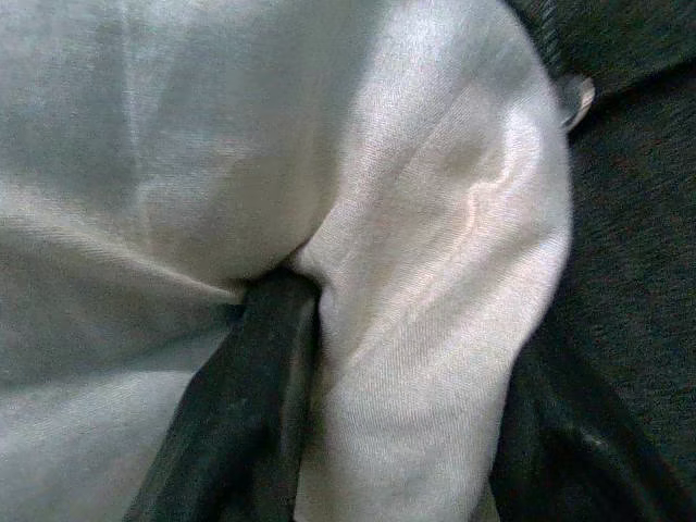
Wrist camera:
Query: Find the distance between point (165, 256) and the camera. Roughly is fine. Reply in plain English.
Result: The camera sees point (165, 256) at a depth of 0.07 metres.
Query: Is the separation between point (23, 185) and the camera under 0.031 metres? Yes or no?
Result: no
